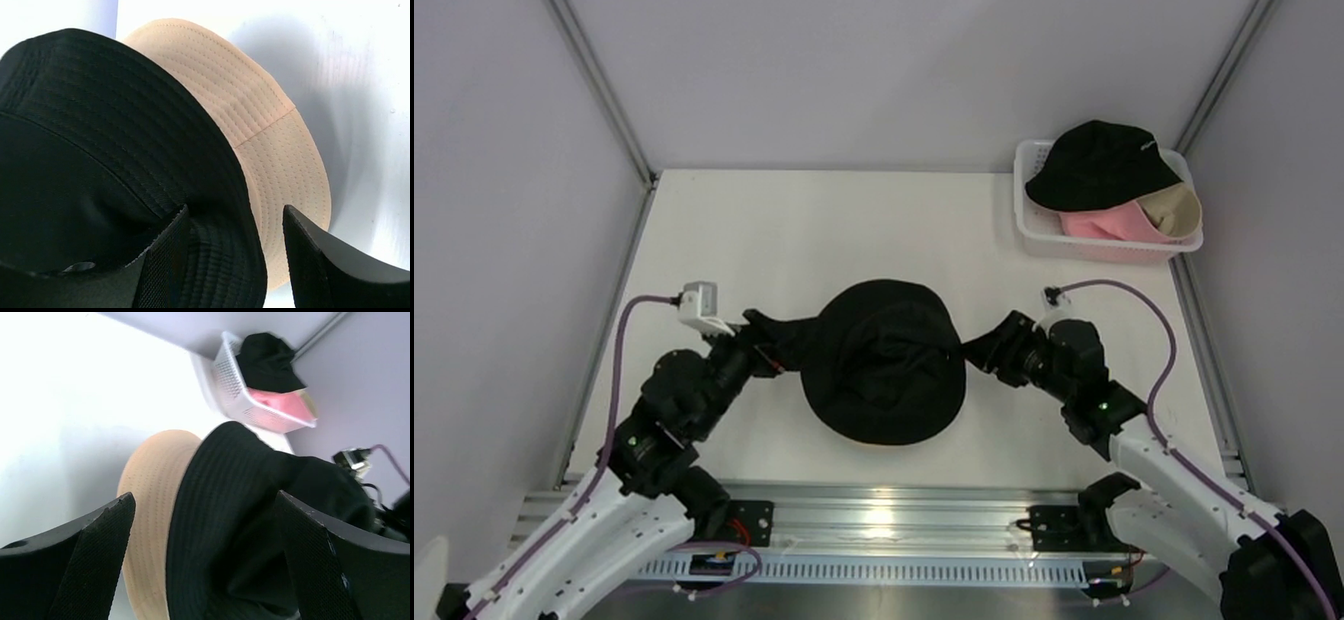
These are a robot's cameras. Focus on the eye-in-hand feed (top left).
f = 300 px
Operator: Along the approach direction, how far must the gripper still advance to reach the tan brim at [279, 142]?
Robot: 2.4 inches
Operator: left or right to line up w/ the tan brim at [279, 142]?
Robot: right
